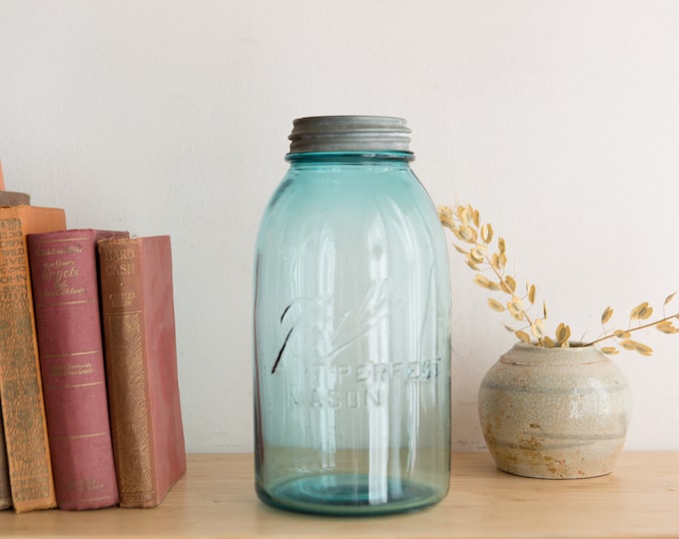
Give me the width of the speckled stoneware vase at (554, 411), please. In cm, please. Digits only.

9.6

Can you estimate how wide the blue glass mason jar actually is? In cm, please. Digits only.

11.7

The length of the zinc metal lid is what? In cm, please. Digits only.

7.2

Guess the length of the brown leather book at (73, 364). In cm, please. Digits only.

16.7

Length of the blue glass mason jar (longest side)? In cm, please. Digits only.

24.0

